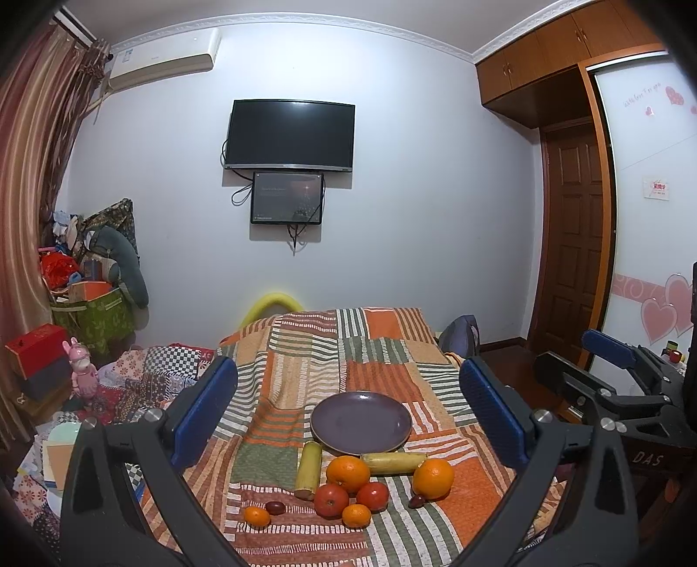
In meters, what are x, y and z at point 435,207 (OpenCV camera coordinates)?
(0.572, -0.495, 1.677)

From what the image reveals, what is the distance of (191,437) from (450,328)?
1807 mm

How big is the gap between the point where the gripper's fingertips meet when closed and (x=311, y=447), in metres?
0.350

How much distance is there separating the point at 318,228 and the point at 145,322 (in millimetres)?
1299

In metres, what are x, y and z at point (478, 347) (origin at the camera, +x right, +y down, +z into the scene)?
(0.865, 0.444, 1.621)

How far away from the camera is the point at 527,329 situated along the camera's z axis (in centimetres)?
204.2

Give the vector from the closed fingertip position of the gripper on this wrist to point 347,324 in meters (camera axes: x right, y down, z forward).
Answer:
(-0.007, 0.107, 0.750)

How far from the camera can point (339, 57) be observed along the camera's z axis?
1323mm

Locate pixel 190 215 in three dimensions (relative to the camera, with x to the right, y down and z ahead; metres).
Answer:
(-0.930, -0.388, 1.333)

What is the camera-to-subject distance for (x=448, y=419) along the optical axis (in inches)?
18.30

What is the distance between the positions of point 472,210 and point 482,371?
1934 mm

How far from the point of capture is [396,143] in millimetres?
1532

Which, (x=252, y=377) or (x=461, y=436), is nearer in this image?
(x=461, y=436)

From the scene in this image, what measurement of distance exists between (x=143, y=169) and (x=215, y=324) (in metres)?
1.102

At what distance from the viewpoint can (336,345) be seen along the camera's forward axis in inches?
30.56

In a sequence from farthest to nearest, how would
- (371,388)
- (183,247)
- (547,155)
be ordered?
1. (547,155)
2. (183,247)
3. (371,388)

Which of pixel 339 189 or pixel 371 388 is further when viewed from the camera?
pixel 339 189

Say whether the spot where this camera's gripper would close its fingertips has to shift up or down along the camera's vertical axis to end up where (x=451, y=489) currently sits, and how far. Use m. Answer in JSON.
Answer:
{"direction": "down", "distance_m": 0.276}

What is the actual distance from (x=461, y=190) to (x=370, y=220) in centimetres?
72.5

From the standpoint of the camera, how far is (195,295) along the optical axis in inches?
56.20

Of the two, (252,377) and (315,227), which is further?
(315,227)

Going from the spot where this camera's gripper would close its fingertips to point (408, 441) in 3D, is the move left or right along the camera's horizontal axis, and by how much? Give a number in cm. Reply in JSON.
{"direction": "right", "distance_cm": 10.6}

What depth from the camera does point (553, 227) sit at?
1738 millimetres

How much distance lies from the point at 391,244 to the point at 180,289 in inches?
52.81

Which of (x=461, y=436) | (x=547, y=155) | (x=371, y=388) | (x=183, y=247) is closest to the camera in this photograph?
(x=461, y=436)

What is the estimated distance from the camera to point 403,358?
0.742 meters

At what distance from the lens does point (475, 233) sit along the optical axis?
5.871ft
